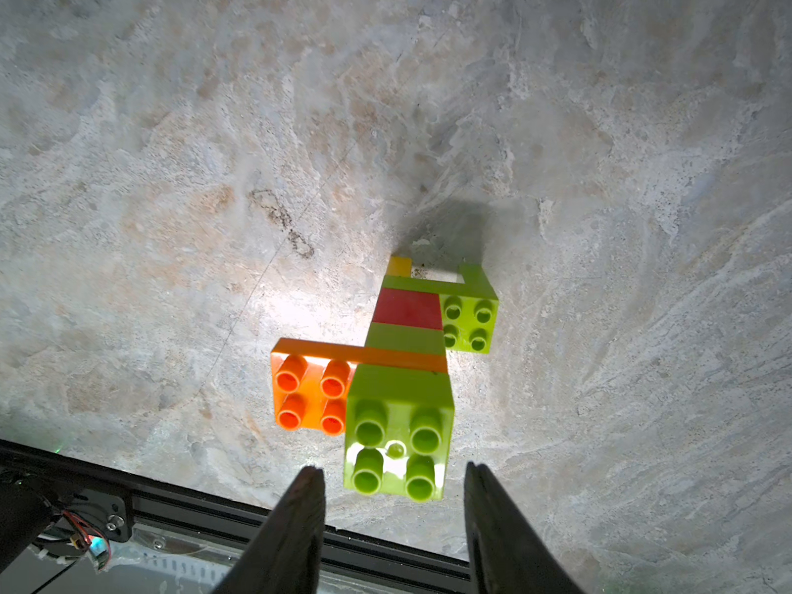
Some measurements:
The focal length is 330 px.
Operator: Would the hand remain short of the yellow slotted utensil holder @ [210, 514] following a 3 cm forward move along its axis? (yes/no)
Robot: I don't see a yellow slotted utensil holder.
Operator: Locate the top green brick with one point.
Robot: [397, 442]
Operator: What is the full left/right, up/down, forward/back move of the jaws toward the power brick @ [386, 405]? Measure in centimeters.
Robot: No power brick in view, so I can't say.
